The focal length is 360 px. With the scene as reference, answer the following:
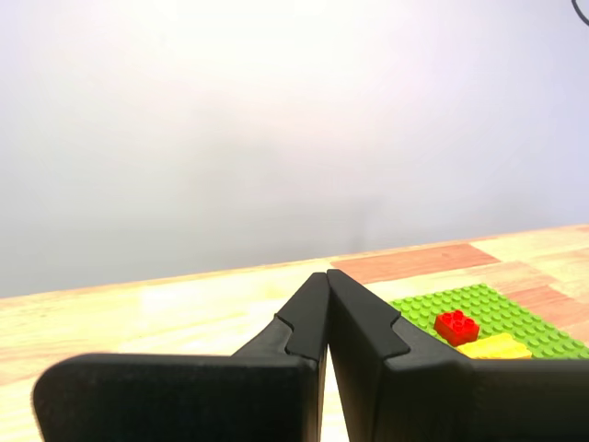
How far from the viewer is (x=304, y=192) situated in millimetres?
1084

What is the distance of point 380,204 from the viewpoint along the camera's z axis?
119.9 centimetres

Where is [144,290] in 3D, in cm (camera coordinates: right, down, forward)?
(-18.5, 8.8, 45.3)

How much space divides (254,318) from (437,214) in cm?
106.3

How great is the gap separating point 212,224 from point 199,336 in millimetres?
657

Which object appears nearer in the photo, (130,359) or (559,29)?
(130,359)

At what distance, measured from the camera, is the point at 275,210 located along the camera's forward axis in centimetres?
106.8

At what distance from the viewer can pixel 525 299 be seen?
0.477 meters

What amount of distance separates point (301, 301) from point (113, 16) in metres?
0.917

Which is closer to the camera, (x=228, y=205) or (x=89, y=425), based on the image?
(x=89, y=425)

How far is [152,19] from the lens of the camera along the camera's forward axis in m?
0.802

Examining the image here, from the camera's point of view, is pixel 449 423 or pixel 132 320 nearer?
pixel 449 423

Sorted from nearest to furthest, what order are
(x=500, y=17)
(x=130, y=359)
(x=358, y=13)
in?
1. (x=130, y=359)
2. (x=358, y=13)
3. (x=500, y=17)

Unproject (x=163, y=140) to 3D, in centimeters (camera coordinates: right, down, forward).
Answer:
(-31.7, -19.7, 89.2)

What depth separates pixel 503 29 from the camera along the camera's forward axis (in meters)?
1.126

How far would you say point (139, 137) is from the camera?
2.852 ft

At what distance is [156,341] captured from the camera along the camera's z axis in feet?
1.195

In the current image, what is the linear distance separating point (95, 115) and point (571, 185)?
1.739m

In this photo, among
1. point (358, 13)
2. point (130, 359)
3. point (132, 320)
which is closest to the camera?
point (130, 359)

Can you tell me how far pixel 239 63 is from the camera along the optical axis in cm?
89.7

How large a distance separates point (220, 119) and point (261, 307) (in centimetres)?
63.1

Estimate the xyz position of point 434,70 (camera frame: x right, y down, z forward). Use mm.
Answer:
(435, -456, 1094)

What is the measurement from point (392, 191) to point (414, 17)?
50.9 centimetres
